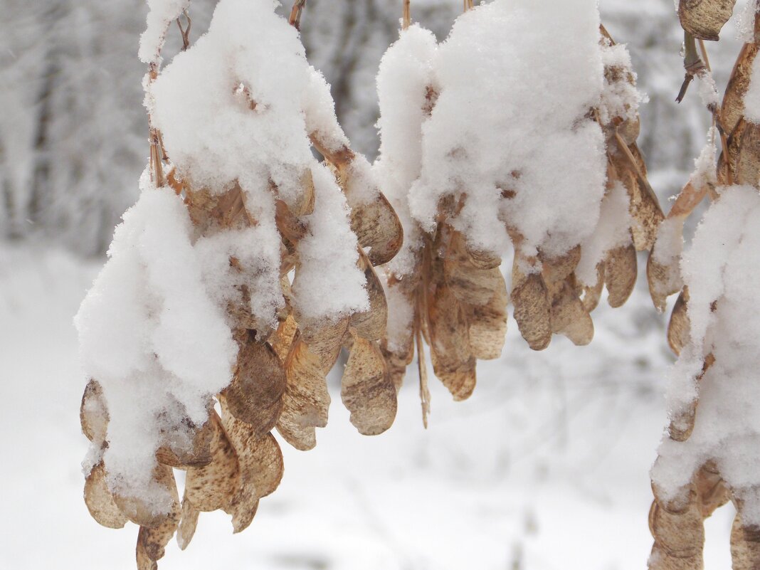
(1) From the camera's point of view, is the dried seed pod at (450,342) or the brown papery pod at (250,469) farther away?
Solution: It would be the dried seed pod.
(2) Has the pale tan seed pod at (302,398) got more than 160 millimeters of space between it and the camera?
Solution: yes
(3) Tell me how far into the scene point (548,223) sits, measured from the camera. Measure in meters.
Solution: Approximately 0.307 meters.
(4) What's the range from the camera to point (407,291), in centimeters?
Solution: I'd say 32.5 centimeters.
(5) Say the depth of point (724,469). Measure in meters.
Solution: About 0.305 meters from the camera.
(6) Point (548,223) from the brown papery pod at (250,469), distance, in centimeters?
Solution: ~10.9 centimeters
